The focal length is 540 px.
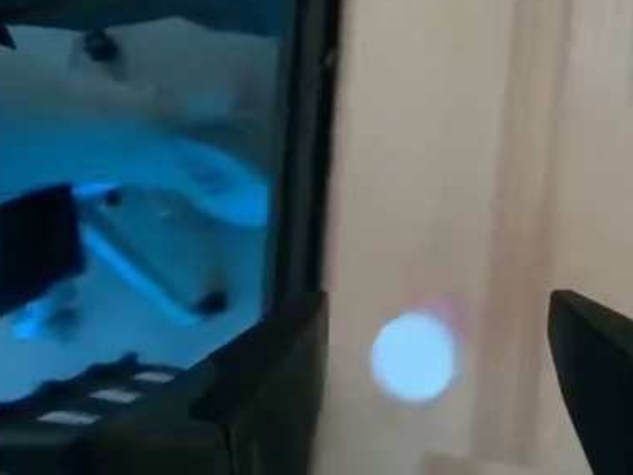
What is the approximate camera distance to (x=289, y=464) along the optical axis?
79 mm

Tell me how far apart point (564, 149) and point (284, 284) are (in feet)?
0.438

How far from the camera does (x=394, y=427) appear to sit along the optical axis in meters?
0.235

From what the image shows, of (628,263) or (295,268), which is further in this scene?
(295,268)

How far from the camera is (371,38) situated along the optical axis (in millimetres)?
228

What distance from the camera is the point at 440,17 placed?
0.216m

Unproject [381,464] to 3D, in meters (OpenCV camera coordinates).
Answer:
(0.029, 0.100, 0.239)

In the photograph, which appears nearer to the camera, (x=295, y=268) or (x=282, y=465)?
(x=282, y=465)

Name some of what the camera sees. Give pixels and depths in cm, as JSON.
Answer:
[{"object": "blurred round pale cap", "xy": [412, 358], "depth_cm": 16.7}]

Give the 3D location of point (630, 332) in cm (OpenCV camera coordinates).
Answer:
(4.9, 1.5, 7.8)

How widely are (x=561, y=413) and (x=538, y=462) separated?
0.023 meters

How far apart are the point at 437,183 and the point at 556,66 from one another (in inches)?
2.64

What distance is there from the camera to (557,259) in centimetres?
20.4

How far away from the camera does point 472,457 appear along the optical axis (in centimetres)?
22.3

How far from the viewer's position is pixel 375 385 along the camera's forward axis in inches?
9.35

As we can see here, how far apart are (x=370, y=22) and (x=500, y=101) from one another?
0.219ft

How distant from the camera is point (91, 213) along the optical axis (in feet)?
3.313

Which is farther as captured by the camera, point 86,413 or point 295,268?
point 86,413
